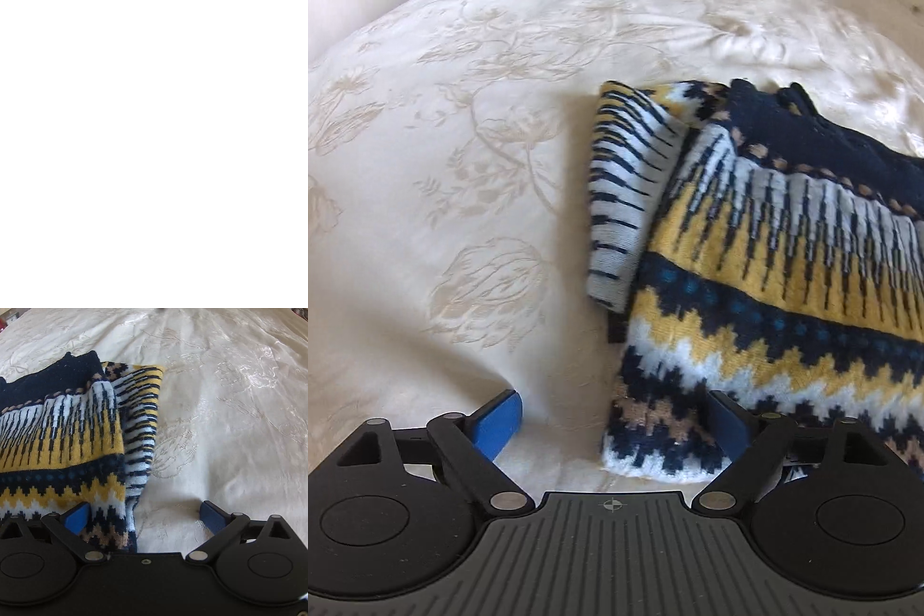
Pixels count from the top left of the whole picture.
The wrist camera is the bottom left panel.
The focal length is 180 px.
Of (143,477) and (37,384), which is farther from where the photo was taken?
(37,384)

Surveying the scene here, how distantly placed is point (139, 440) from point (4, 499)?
0.511ft

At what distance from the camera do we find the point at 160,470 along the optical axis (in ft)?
0.482

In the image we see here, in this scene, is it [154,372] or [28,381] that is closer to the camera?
[154,372]

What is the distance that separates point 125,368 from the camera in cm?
19.6

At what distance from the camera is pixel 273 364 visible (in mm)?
202

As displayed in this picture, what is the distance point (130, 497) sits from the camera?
13.4cm

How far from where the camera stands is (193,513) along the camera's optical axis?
0.131 meters

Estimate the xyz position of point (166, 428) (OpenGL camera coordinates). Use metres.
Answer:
(0.012, 0.032, -0.163)

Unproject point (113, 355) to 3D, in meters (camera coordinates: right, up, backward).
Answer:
(-0.058, 0.157, -0.223)

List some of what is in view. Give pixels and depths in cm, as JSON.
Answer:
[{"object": "sweater", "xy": [46, 440], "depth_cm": 15.5}]

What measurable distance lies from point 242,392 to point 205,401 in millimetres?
51

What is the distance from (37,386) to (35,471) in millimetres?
146

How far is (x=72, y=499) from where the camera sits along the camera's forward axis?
0.134 meters

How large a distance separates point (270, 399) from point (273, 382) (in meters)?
0.045

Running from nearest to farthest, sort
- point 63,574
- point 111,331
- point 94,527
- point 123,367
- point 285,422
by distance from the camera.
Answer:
point 63,574 < point 94,527 < point 285,422 < point 123,367 < point 111,331

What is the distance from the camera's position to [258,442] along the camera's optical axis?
145 mm

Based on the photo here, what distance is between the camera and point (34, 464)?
0.143 m
